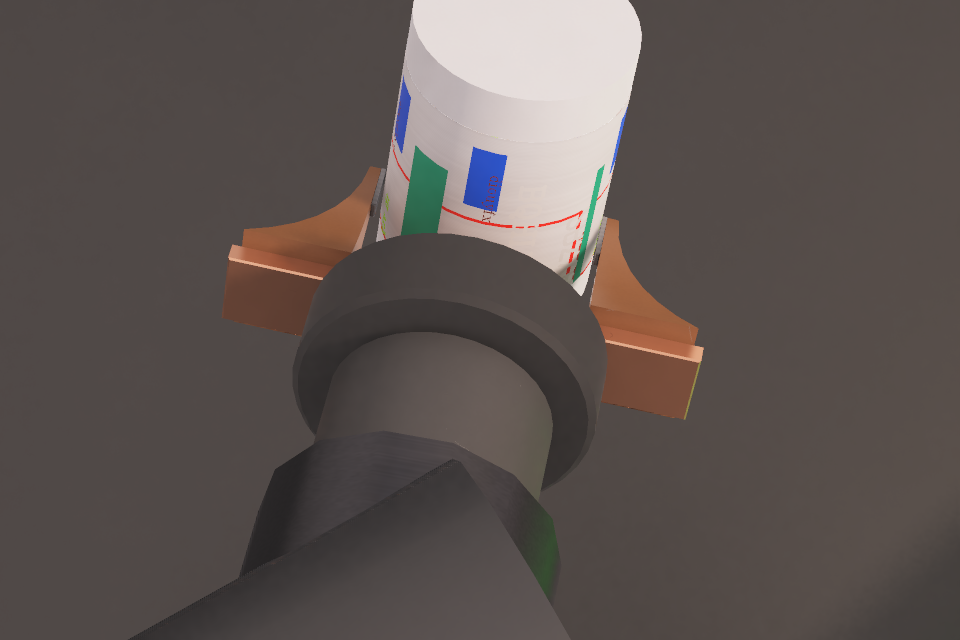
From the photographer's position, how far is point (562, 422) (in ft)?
2.72

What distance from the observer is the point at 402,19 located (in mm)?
1229

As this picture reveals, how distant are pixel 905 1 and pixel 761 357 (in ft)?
0.51

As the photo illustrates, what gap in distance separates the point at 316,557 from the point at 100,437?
0.47 meters

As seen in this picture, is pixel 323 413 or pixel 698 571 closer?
pixel 323 413

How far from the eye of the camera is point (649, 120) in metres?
1.22

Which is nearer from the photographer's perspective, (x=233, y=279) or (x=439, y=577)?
(x=439, y=577)

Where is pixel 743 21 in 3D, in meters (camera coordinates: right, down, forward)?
(0.103, -0.117, 1.226)

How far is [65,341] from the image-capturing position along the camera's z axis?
3.948 feet

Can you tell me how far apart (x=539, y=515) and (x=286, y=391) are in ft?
1.40

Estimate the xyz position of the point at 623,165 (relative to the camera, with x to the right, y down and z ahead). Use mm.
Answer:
(56, -60, 1214)

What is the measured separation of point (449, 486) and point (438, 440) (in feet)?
0.12

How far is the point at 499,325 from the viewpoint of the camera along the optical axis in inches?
31.80

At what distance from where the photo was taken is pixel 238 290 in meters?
0.85

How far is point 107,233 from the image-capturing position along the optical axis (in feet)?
3.98

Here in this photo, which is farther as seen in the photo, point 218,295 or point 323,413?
point 218,295

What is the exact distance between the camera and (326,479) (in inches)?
30.19
